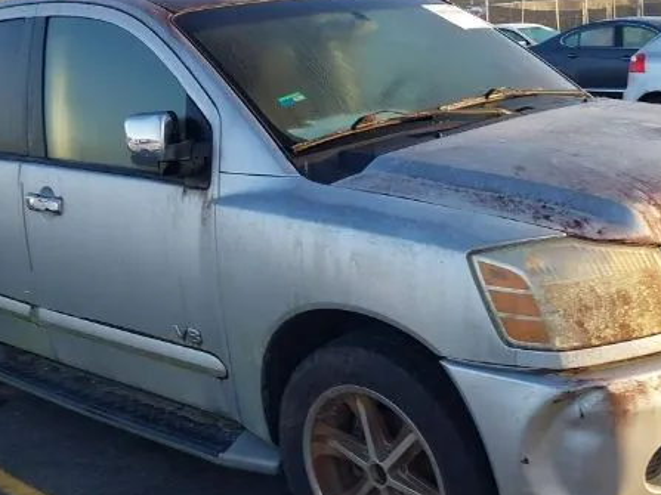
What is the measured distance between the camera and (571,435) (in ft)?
8.19

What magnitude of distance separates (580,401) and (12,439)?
3133mm

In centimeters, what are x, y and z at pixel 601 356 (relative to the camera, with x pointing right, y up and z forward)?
(69, -28, 256)

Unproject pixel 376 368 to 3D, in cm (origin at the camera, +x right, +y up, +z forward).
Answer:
(13, -34, 284)

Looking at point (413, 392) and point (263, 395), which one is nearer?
point (413, 392)

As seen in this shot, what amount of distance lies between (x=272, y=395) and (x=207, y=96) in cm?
103

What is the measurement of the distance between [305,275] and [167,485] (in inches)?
59.9

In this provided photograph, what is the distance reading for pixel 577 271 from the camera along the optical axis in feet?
8.54

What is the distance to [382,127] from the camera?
137 inches

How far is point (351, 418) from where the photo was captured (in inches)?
123

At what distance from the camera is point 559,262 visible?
2.61 meters

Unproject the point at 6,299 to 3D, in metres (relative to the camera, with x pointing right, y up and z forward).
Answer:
(-1.43, -0.23, 4.50)

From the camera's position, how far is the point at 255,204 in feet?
10.6

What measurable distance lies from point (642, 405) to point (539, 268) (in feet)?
1.42

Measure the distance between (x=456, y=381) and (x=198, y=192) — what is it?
121 cm

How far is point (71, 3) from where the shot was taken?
404 centimetres

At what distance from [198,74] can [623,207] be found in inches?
60.5

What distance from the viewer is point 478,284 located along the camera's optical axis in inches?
102

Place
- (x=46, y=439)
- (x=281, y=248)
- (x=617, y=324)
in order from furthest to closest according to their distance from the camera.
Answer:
(x=46, y=439) > (x=281, y=248) > (x=617, y=324)

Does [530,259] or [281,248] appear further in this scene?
[281,248]

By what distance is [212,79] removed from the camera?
3.46 meters

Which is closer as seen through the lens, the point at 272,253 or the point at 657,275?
the point at 657,275

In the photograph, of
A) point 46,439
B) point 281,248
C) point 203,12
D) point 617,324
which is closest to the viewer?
point 617,324
